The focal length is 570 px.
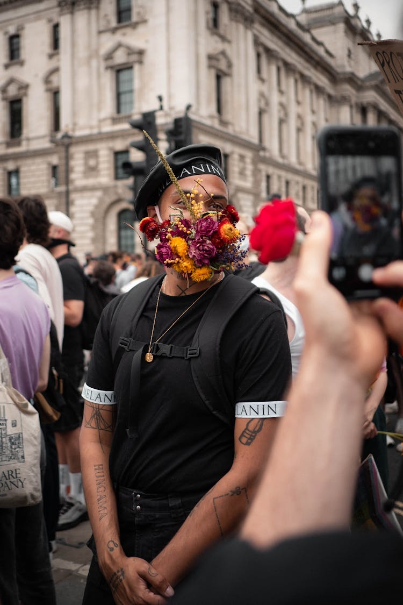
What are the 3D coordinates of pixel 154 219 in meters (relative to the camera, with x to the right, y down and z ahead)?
(-0.18, -0.32, 2.22)

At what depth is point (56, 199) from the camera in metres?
32.7

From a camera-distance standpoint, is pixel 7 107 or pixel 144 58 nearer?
pixel 144 58

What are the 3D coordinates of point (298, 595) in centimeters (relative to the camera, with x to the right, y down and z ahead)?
(10, 31, 60)

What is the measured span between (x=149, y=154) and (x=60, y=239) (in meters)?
3.29

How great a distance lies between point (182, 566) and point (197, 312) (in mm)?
795

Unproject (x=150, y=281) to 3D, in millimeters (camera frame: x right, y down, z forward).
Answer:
(-199, -81, 2209)

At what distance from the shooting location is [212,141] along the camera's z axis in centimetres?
2997

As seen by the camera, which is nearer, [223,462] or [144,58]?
[223,462]

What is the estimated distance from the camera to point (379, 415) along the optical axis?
3678 mm

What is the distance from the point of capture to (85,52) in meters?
31.7

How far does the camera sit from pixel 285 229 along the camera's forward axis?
2.74 feet

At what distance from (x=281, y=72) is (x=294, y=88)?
2692 mm

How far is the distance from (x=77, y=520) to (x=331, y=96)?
47532 mm

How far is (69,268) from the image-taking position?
4.59 metres

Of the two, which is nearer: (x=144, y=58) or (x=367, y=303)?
(x=367, y=303)

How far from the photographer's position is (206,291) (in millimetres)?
2008

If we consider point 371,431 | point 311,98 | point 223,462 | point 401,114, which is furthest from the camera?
point 311,98

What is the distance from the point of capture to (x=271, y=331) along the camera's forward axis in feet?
6.06

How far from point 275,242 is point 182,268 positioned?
1118mm

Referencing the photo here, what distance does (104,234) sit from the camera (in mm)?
31547

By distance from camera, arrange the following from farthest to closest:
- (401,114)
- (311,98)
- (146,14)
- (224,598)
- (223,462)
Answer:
(311,98)
(146,14)
(223,462)
(401,114)
(224,598)

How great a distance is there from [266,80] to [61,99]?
546 inches
